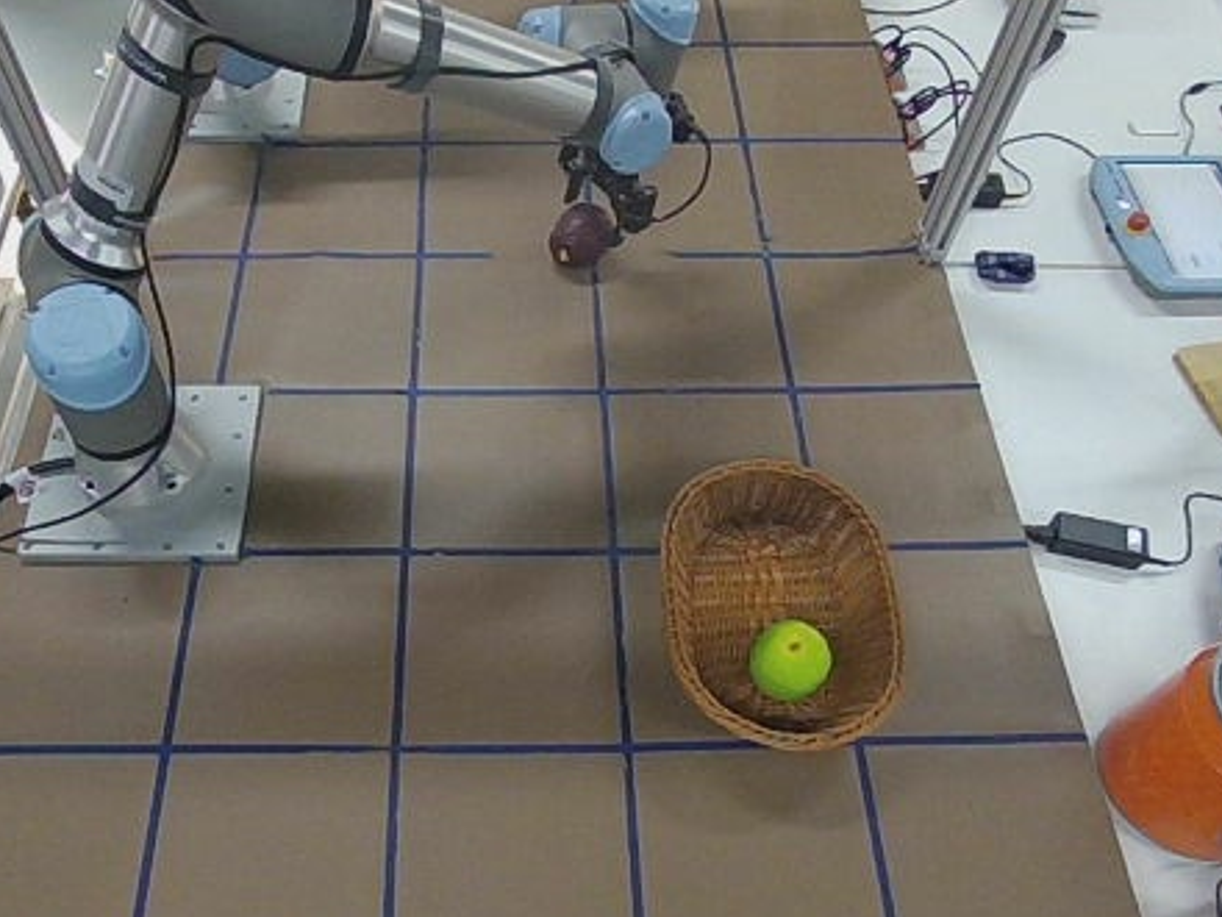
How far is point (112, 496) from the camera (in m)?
1.164
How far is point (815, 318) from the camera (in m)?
1.355
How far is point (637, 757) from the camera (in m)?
1.057
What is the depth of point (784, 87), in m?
1.610
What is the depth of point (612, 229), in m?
1.347
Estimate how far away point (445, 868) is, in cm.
100.2
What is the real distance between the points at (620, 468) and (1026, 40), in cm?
64.2
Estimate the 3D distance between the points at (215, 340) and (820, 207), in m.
0.869
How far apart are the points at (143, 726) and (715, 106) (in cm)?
124.5
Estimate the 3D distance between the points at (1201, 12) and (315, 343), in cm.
172.4
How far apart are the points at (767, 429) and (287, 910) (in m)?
0.789
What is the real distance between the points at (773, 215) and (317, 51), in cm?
81.8
